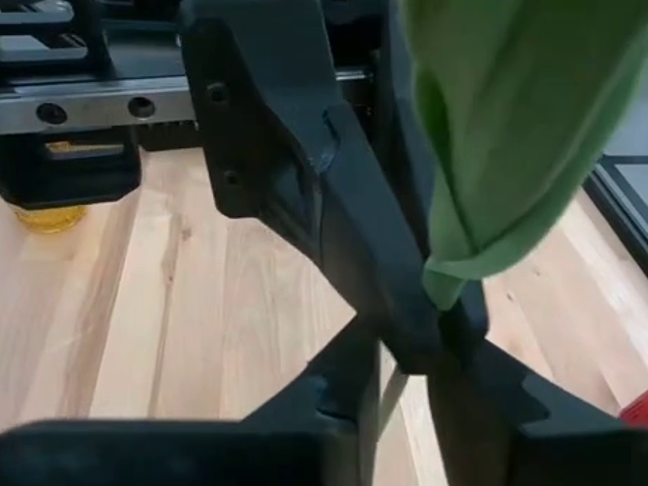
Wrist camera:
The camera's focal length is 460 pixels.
| the spot at (267, 280) observed depth | 44.3 centimeters |
| the spot at (281, 396) distance from viewpoint | 6.4 centimeters |
| line length the spot at (492, 336) to the spot at (13, 105) | 39.0 centimeters |
| farther target (the spot at (575, 348), the spot at (229, 84)) | the spot at (575, 348) |
